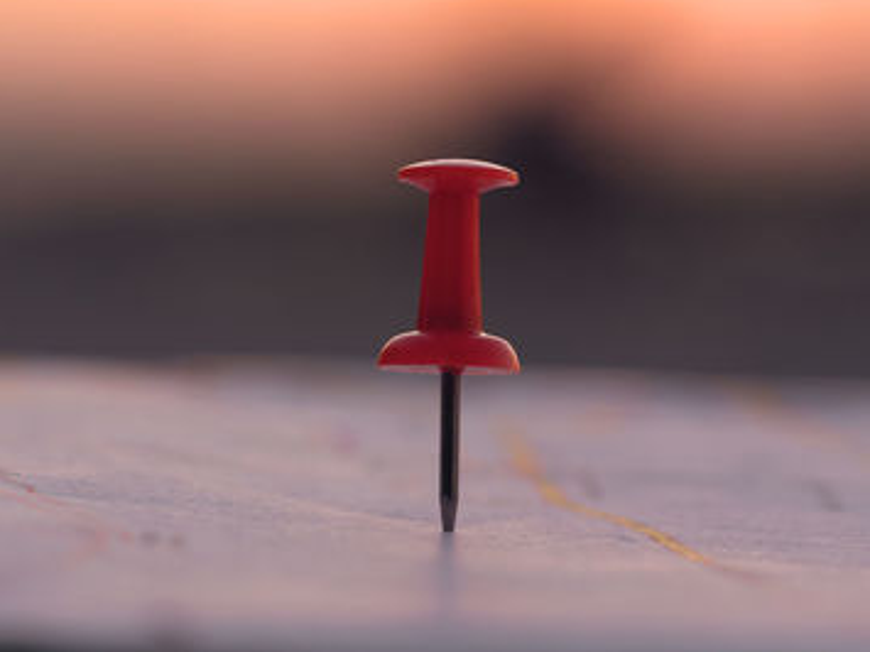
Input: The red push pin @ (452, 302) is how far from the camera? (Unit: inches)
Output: 4.2 in
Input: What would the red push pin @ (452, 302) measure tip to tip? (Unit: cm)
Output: 2.2 cm
